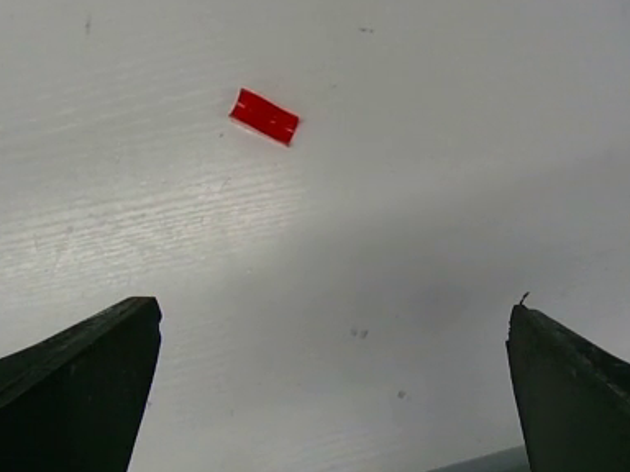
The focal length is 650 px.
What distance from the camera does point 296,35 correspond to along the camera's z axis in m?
0.340

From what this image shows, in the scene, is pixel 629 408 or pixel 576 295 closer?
pixel 629 408

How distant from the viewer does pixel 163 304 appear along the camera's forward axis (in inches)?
13.35

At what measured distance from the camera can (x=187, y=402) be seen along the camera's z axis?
0.340 meters

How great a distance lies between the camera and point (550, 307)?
1.132 feet

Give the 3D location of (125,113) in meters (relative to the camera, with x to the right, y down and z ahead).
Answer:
(-0.097, -0.063, 0.338)

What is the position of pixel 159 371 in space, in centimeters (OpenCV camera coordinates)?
(-8.0, 7.1, 33.9)

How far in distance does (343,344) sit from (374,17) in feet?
0.573

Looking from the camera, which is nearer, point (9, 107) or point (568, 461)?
point (568, 461)

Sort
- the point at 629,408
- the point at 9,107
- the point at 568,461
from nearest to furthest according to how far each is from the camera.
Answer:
the point at 629,408 < the point at 568,461 < the point at 9,107

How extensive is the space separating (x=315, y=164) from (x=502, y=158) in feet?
0.331

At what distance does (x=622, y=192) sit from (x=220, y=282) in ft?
0.735

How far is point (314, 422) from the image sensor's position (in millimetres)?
342

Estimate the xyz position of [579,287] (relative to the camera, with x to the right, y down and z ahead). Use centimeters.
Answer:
(14.6, 2.9, 34.5)

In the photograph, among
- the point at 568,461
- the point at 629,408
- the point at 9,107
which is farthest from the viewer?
the point at 9,107

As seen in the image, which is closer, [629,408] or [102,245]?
[629,408]

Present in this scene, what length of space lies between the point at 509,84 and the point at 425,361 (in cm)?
15.6

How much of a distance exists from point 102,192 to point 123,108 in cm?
4.4

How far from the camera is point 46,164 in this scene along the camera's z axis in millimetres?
337

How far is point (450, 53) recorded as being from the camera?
1.123 ft

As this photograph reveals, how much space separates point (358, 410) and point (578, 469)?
0.251m

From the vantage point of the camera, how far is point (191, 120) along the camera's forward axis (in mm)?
339

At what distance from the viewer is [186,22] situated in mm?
339
